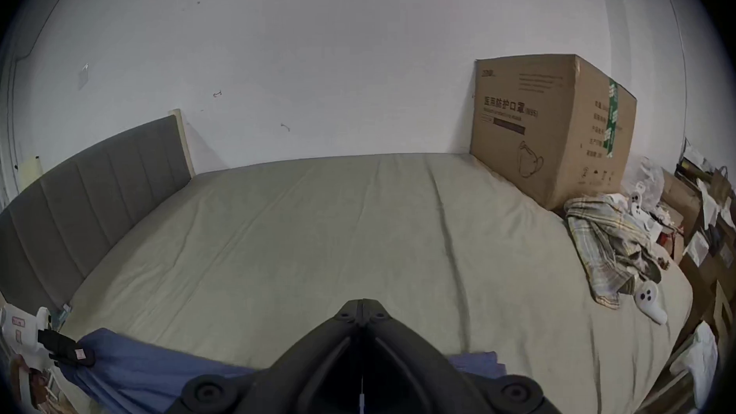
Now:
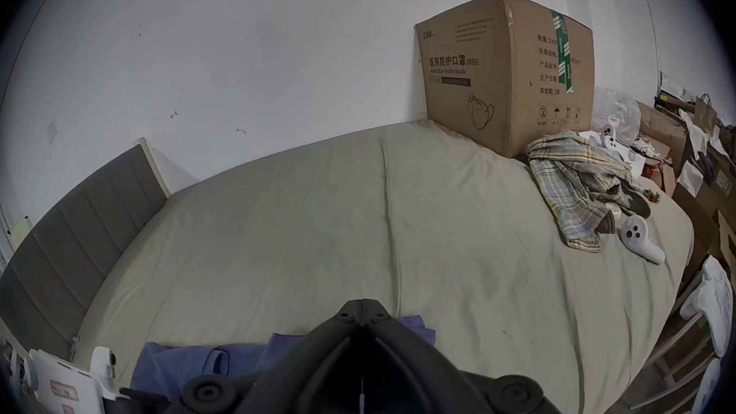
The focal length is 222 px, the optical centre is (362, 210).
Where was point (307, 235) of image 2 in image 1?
[368, 258]
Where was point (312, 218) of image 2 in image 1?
[371, 239]
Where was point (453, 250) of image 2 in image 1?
[509, 294]
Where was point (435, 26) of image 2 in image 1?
[497, 68]
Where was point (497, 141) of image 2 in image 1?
[540, 193]
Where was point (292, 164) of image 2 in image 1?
[338, 174]
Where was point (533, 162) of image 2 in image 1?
[571, 219]
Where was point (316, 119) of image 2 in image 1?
[364, 132]
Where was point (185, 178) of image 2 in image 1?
[214, 161]
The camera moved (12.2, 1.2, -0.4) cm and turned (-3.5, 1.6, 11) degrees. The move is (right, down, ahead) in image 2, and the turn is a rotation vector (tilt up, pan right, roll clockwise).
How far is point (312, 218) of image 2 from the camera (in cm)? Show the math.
Same point in image 1: (371, 239)
Lens distortion: small
Corrected for the turn = (371, 239) rotated by (3.5, -1.6, -11) degrees = (369, 224)
Shift in x = 369 - 312 = 57 px
Pixels from centre = 369 - 362 = 7 px
Depth = (focal length × move right - pixels from centre × move ahead) / shift = (222 × 12.2 - 7 × (-0.4)) / 57 = (2708.4 - (-2.8)) / 57 = 2711.2 / 57 = 47.6 cm
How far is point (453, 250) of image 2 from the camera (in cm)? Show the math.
Same point in image 1: (509, 294)
Lens distortion: too large to triangulate
Estimated depth ≈ 33.0 cm
